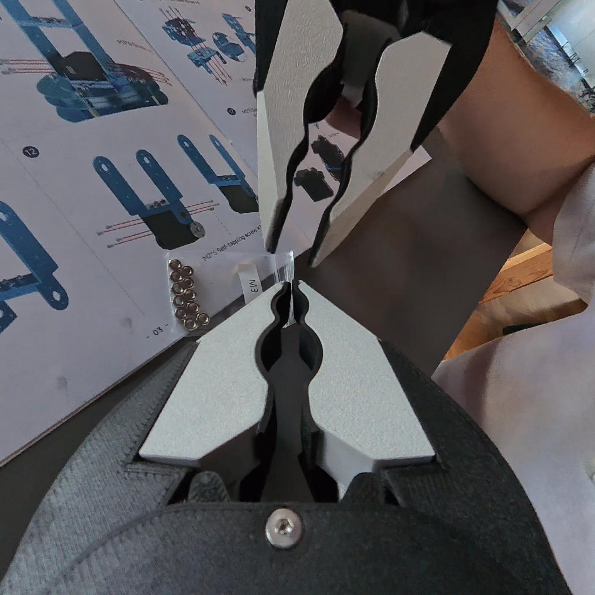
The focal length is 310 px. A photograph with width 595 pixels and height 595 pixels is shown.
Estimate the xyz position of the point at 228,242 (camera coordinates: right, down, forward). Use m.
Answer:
(-0.035, -0.027, 0.159)

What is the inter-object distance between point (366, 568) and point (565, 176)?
39.2 centimetres

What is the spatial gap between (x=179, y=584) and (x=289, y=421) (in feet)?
0.340

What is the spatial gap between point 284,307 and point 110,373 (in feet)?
0.231

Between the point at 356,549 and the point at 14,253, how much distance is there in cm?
14.3

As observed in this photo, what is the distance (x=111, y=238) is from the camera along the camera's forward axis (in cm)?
13.2

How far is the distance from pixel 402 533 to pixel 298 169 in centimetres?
20.6

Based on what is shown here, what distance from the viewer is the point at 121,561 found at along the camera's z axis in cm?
4.5

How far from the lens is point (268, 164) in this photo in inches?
5.34

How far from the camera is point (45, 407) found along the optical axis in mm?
103

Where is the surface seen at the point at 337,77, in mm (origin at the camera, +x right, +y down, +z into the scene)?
(18, -96, 142)

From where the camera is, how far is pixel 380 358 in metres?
0.089

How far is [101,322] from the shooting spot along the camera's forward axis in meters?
0.120

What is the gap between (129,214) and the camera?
0.138 m

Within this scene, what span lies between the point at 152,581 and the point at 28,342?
100 millimetres

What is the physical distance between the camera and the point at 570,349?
0.697 feet

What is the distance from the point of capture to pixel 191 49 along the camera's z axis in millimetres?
204

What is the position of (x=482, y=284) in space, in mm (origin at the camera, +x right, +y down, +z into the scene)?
(165, -11, 279)
